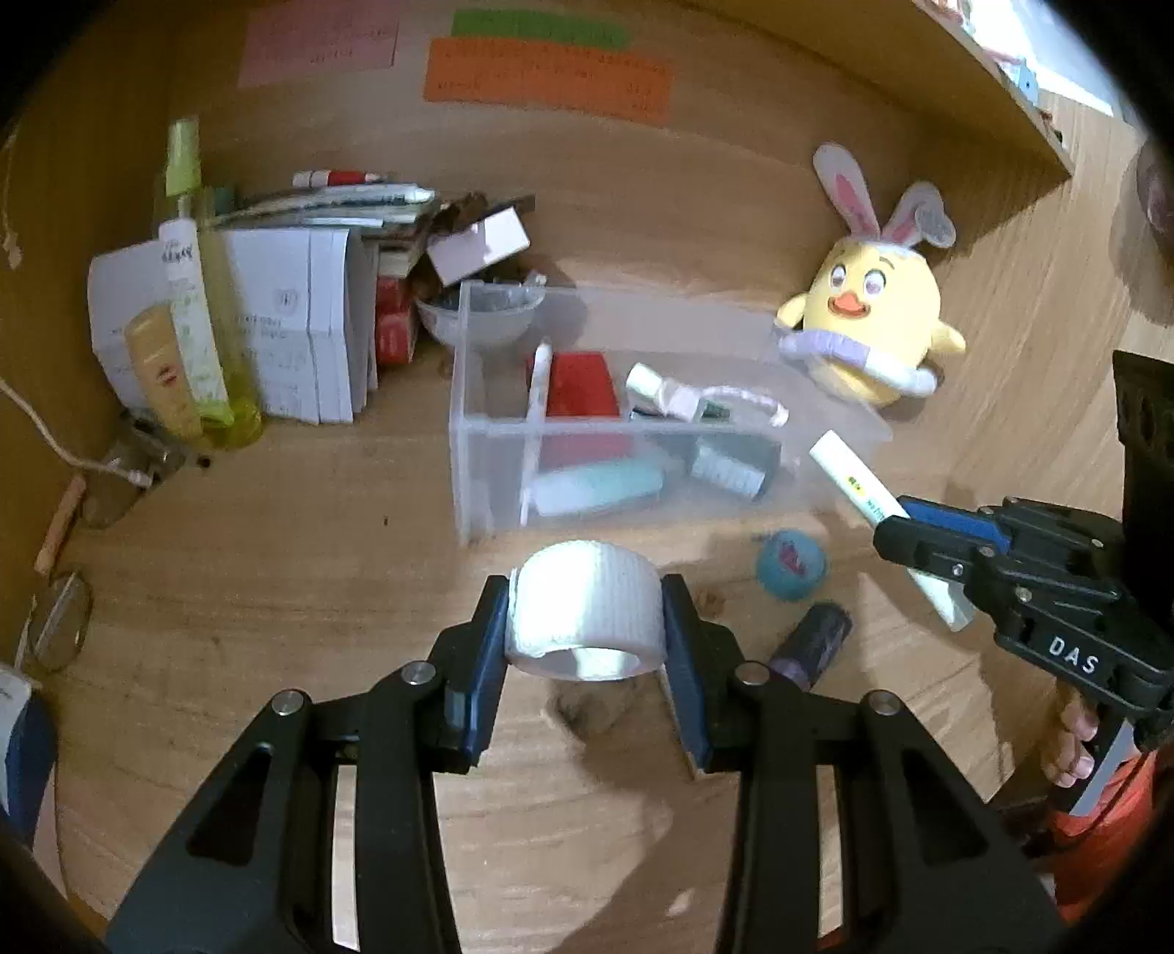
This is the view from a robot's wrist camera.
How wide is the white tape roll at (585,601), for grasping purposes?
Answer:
Approximately 3.7 cm.
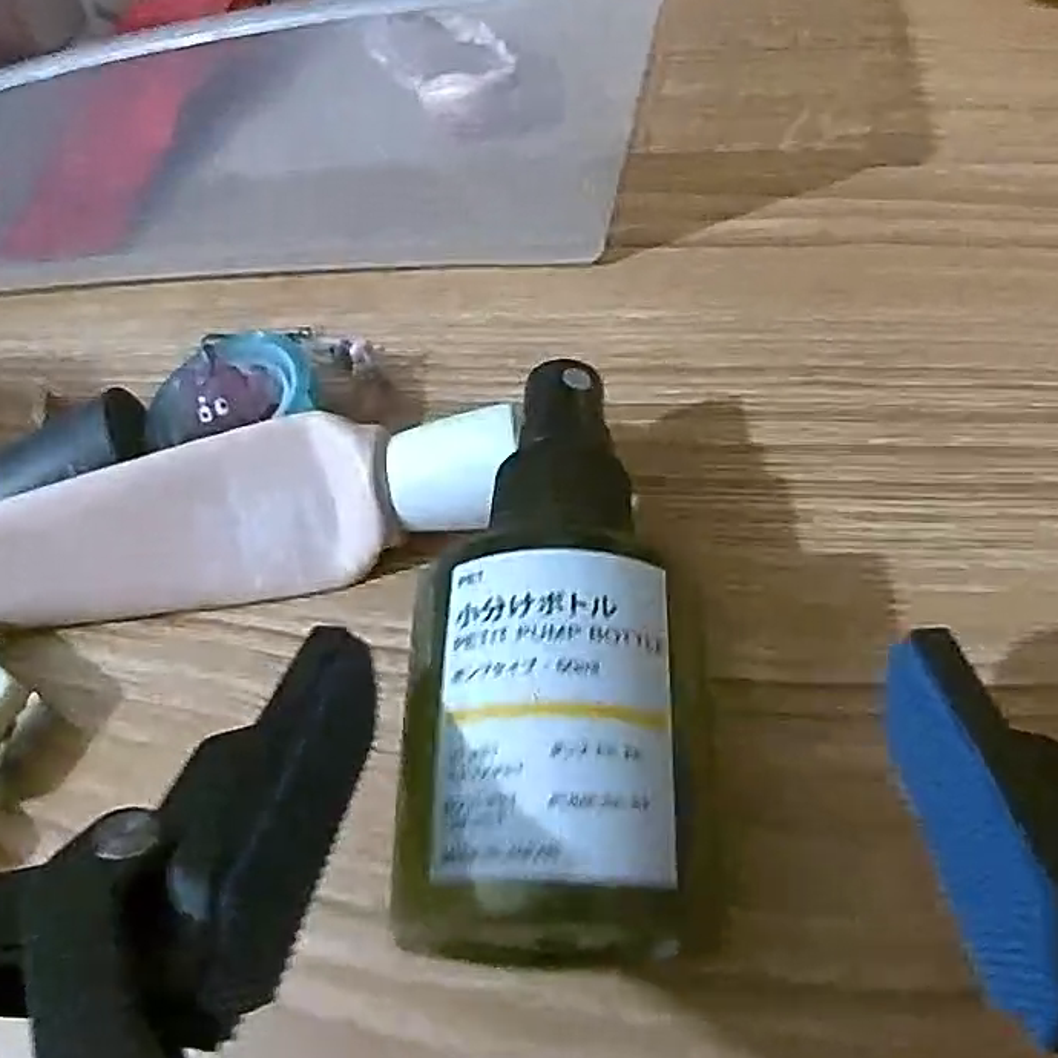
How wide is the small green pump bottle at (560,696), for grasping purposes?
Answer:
Approximately 3.7 cm.
